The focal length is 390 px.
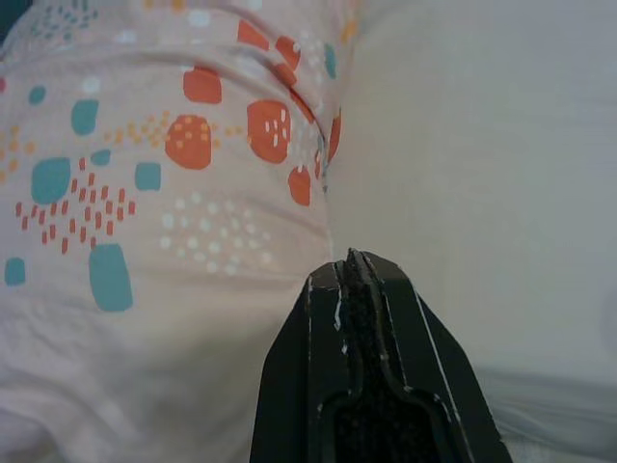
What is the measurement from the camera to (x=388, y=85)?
12.39 inches

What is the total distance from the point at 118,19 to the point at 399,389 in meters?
0.24

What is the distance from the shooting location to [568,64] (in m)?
0.30

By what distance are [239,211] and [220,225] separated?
0.01 metres

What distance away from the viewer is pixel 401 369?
0.06m

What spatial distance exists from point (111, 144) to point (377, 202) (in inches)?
6.74

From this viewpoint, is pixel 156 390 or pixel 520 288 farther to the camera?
pixel 520 288

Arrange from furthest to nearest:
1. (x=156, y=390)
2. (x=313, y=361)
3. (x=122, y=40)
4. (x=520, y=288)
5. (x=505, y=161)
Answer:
(x=505, y=161) → (x=520, y=288) → (x=122, y=40) → (x=156, y=390) → (x=313, y=361)

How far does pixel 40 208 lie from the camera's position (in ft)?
0.59

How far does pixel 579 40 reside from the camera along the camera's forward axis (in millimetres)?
313

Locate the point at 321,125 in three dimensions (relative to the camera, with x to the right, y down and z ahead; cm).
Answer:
(0.5, -6.7, 23.6)

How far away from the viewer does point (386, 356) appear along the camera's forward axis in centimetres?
6.5

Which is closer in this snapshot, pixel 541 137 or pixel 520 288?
pixel 520 288

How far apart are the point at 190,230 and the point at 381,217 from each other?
13.8 centimetres

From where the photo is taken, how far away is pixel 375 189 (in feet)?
0.91

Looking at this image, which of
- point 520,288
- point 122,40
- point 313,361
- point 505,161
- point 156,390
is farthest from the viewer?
point 505,161

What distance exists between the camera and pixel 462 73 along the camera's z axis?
311mm

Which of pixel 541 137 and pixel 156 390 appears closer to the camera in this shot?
pixel 156 390

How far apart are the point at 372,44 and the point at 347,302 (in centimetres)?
32.3

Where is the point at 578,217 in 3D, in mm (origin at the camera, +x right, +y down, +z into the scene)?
(176, -11, 248)

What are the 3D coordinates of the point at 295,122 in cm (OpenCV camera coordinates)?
(-1.0, -6.3, 21.5)

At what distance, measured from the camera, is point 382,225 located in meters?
0.27

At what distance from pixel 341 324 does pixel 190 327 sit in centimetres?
12.1
